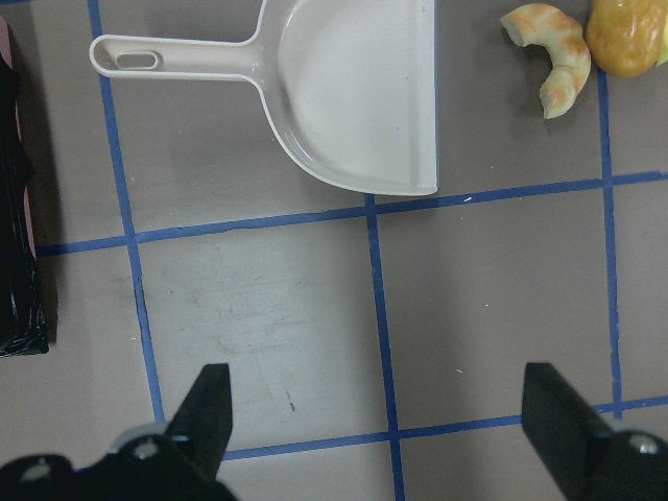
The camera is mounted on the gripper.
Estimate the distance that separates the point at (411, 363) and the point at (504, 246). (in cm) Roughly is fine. 15
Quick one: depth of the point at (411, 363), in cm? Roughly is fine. 50
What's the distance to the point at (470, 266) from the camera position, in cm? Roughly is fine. 49
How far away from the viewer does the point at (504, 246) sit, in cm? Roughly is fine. 49
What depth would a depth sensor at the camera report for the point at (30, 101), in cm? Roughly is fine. 46
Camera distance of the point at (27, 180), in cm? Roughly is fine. 45
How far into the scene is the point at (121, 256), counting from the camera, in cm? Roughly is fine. 48
